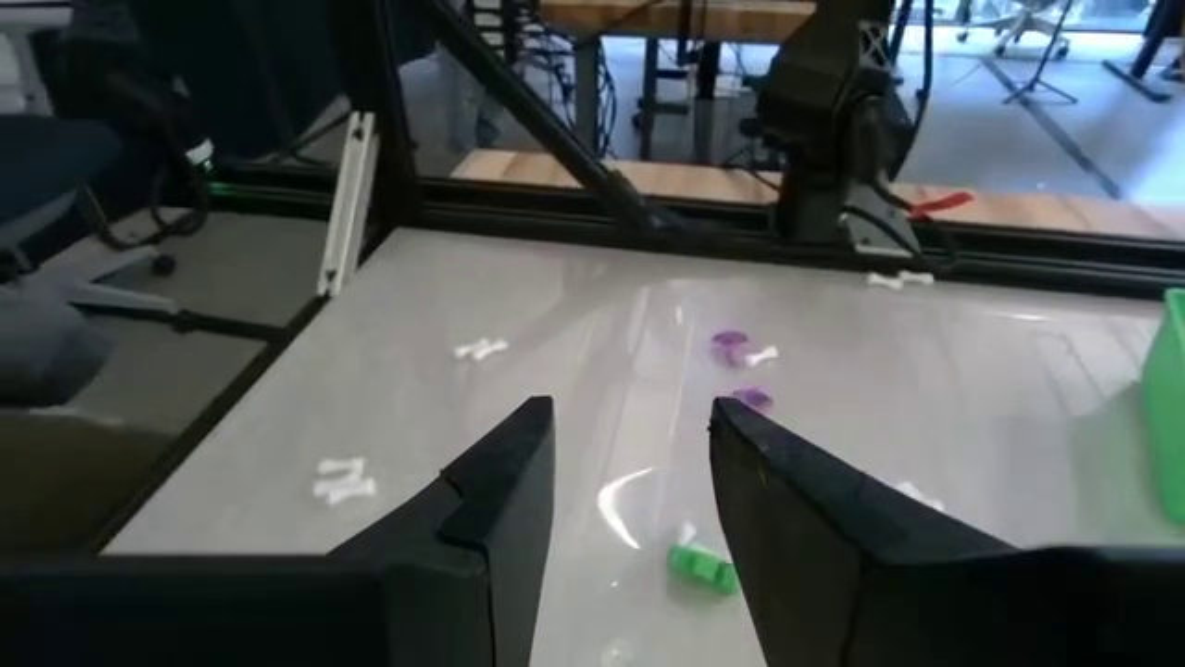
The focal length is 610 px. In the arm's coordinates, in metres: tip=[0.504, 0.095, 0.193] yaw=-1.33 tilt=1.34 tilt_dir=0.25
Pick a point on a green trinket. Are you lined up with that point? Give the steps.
Green trinket: at (700, 567)
Where the gripper would land if it went straight down: below the picture
Gap right in the picture ~ 0.037 m
Gap up in the picture ~ 0.086 m
Picture right, in the arm's axes = (cos(yaw), sin(yaw)) = (cos(-1.33), sin(-1.33)) = (0.238, -0.971)
Picture up, in the arm's axes = (-sin(yaw), cos(yaw)) = (0.971, 0.238)
Move = gap right * picture right + gap up * picture up = 0.037 * (0.238, -0.971) + 0.086 * (0.971, 0.238) = (0.092, -0.015) m
Goal = tip + move = (0.504, 0.095) + (0.092, -0.015) = (0.596, 0.080) m
Distance to move = sqrt(0.092**2 + (-0.015)**2) = 0.093 m
Lined up (within 0.02 m)? 0.093 >= 0.02, so no
